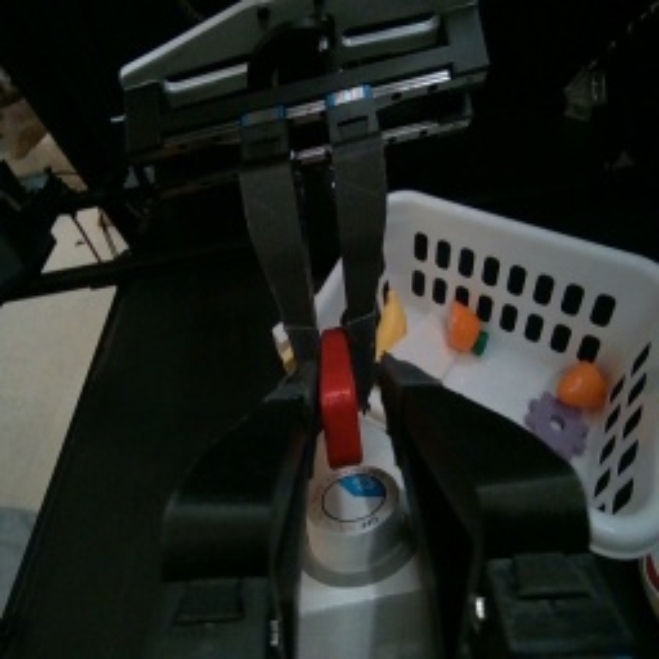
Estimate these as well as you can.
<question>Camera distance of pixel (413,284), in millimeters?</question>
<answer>468 mm</answer>
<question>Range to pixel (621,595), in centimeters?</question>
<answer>31.7 cm</answer>
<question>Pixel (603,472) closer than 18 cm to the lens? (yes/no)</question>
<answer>no</answer>
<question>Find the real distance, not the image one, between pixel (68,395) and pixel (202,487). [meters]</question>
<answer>1.644 m</answer>
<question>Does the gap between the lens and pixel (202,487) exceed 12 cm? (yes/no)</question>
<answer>no</answer>
